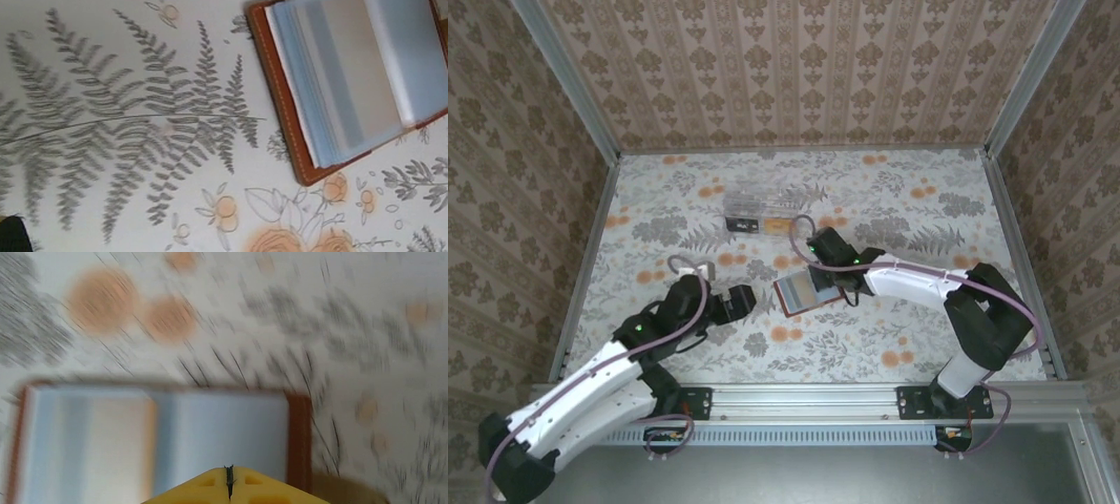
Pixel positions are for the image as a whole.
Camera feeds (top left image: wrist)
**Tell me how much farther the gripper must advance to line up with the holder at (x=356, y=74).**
17.4 centimetres more.

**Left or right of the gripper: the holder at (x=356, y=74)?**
Going by the photo, right.

